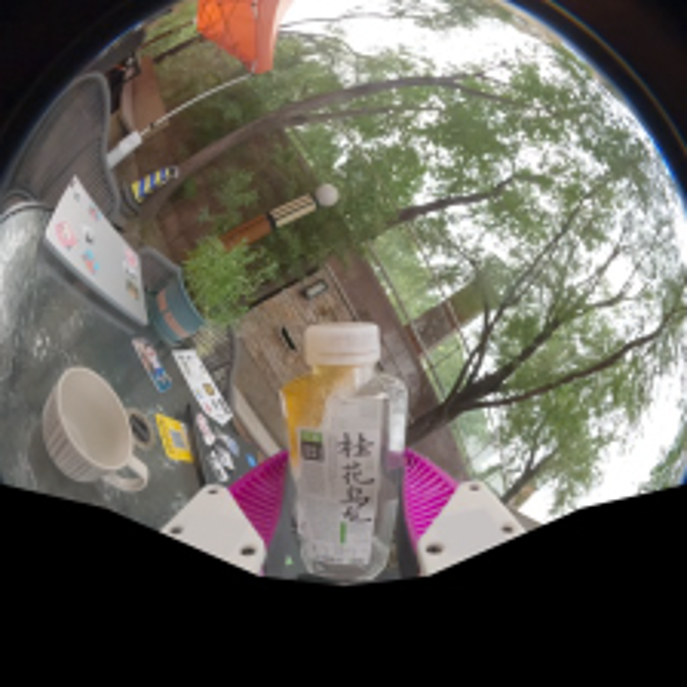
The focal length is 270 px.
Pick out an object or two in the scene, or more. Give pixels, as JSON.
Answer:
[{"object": "white cup", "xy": [93, 424]}, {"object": "glass counter", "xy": [44, 323]}, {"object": "clear plastic bottle", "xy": [338, 446]}]

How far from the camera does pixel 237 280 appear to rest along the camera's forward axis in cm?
56.1

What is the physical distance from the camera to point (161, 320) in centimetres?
46.5
